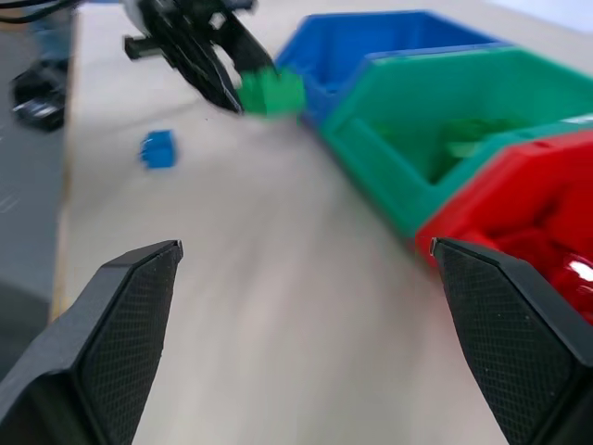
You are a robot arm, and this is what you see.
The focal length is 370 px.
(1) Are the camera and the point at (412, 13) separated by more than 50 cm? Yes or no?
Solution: no
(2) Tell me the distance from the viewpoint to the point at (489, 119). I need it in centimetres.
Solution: 30.9 cm
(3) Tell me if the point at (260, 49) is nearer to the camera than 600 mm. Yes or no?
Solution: yes
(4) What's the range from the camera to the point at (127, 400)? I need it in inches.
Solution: 2.6 in
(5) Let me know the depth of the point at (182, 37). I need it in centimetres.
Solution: 23.4 cm
